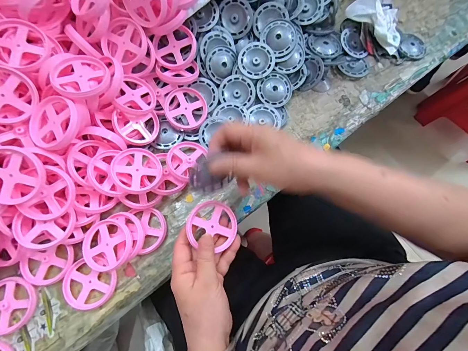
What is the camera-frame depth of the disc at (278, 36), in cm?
40.4
